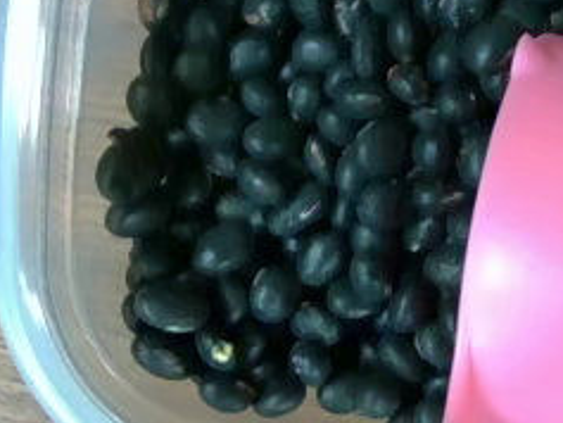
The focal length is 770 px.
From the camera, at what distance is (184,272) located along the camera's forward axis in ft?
0.517

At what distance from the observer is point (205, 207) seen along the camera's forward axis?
15.9 cm

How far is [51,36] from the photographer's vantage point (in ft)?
0.636

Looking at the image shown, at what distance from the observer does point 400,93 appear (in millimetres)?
143

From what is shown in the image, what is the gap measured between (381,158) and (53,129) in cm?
9.1

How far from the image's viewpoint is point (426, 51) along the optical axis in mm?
144

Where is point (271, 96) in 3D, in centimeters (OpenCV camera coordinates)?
(-0.1, -2.3, 15.6)

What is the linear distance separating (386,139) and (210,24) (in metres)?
0.041

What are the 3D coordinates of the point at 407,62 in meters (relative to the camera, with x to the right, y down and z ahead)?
(0.024, -0.028, 0.143)

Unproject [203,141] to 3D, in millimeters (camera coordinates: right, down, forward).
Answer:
(-14, -13, 154)

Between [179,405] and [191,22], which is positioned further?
[179,405]

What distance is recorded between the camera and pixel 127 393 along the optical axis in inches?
8.27

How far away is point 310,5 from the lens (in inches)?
5.83

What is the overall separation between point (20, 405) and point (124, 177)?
0.094 metres

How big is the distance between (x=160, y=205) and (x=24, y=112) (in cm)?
6.0

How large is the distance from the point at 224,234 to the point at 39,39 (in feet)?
0.239

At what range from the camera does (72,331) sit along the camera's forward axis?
0.208m

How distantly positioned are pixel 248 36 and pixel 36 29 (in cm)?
6.5

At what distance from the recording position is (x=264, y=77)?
0.514 ft
